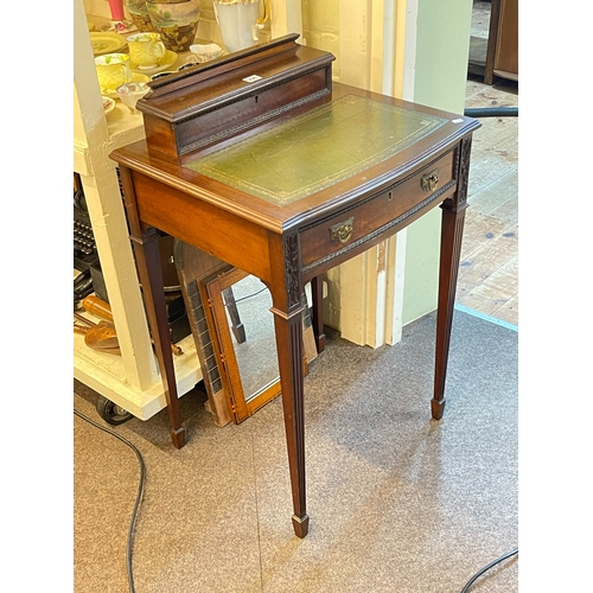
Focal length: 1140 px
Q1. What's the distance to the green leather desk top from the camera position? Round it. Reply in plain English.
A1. Estimated at 2.3 m.

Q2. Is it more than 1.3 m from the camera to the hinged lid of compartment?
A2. Yes.

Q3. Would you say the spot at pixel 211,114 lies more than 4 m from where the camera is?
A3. No.

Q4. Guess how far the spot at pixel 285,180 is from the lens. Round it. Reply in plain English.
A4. Somewhere near 2.2 m.

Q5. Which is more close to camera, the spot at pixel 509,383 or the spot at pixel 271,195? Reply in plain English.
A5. Looks like the spot at pixel 271,195.

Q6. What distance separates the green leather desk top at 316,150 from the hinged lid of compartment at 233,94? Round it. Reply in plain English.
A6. About 0.2 m.

